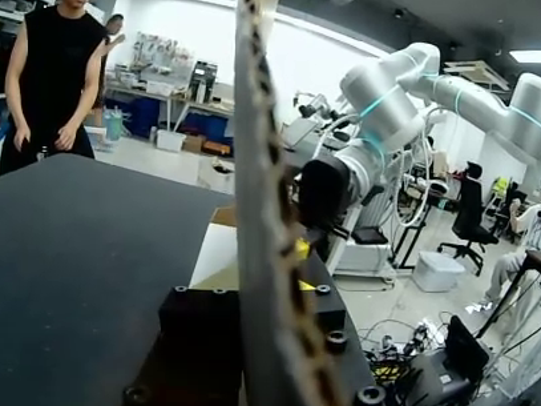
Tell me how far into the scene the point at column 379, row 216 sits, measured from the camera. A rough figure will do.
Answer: About 79 inches.
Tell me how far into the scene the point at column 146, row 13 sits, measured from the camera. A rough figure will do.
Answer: About 147 inches.
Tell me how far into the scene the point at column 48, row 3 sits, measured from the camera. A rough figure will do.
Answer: About 73 inches.
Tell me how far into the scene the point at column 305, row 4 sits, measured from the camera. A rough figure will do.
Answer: About 146 inches.
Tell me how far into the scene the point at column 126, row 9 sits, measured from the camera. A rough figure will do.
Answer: About 141 inches.
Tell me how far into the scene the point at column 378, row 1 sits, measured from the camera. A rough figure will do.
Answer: About 144 inches.
